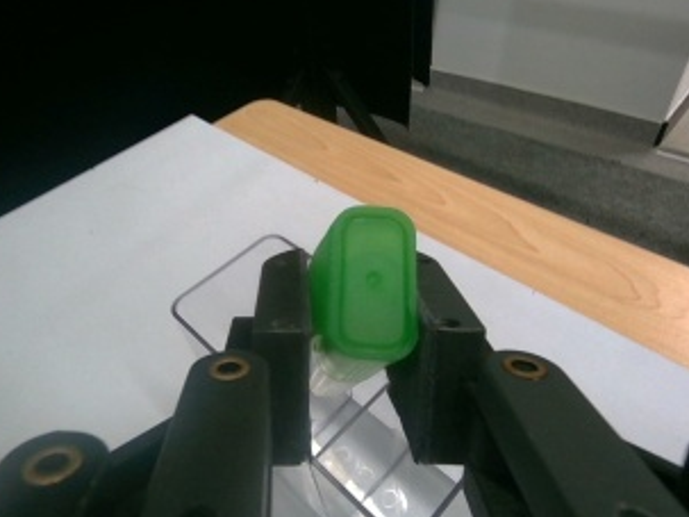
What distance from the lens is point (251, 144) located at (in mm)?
522

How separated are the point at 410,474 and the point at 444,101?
184.5 centimetres

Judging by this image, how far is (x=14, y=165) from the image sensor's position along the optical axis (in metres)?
0.753

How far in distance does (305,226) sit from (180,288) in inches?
4.21

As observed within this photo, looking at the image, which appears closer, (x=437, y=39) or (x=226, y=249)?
(x=226, y=249)

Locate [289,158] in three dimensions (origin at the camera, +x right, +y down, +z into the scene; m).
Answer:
(-0.056, -0.101, 0.498)

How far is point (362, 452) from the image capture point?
9.89 inches

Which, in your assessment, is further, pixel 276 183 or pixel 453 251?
pixel 276 183

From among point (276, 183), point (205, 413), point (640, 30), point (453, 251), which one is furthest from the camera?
point (640, 30)

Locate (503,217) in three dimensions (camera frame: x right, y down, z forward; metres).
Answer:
(0.127, -0.033, 0.411)

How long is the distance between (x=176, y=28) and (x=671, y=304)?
3.016 feet

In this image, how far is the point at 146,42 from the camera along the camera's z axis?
0.877 m

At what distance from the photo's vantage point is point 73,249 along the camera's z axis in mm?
388

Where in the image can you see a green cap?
(369,285)

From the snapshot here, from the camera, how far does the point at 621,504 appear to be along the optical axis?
0.051 metres

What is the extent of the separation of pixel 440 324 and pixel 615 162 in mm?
1727

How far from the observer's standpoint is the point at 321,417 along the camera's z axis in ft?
0.671

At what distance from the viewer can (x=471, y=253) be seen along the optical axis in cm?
38.3
